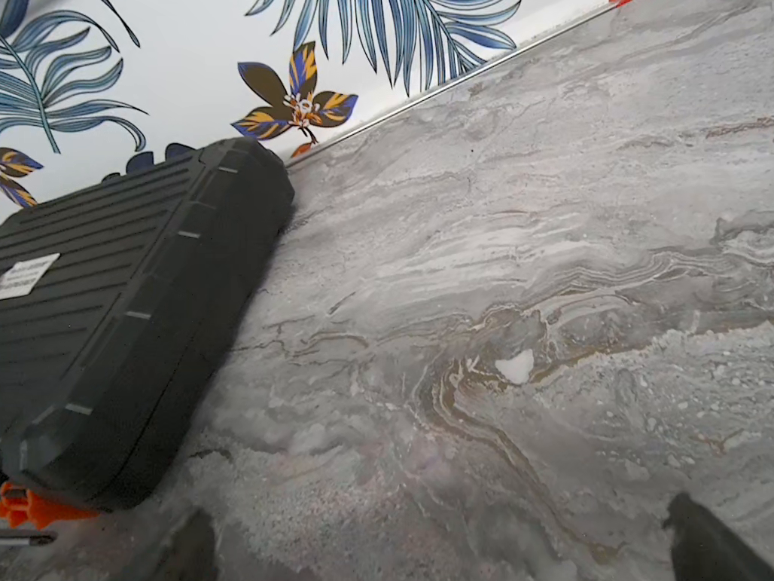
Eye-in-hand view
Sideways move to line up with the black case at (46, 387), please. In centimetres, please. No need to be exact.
24 centimetres to the left.
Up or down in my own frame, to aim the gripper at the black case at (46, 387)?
Down.
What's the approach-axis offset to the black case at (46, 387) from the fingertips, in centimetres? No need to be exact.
17 centimetres.
